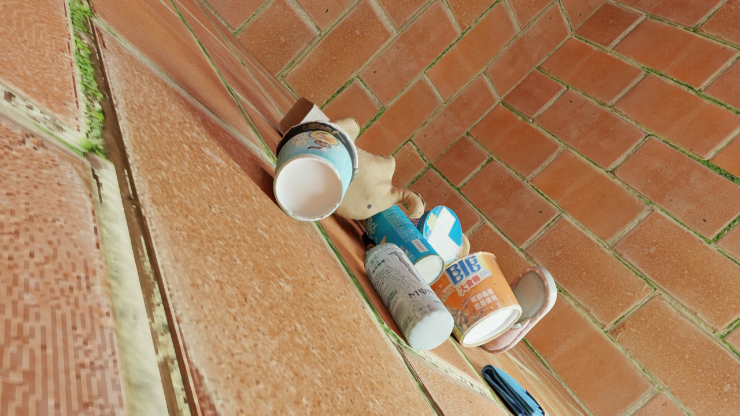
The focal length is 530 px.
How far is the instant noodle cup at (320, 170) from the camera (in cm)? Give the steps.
Endpoints: (315, 120), (315, 221)
Real size ≈ 12.1 cm
Size in pixels = 221 - 120 = 101 px
Distance = focal length * real size / size in pixels = 530 * 12.1 / 101 = 63.5 cm
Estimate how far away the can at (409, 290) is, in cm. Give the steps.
Endpoints: (378, 245), (439, 345)
Real size ≈ 14.4 cm
Size in pixels = sqrt((439 - 378)^2 + (345 - 245)^2) = 117 px
Distance = focal length * real size / size in pixels = 530 * 14.4 / 117 = 65.2 cm
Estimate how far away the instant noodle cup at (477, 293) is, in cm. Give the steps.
Endpoints: (456, 259), (495, 338)
Real size ≈ 15.6 cm
Size in pixels = sqrt((495 - 456)^2 + (338 - 259)^2) = 88 px
Distance = focal length * real size / size in pixels = 530 * 15.6 / 88 = 94.0 cm
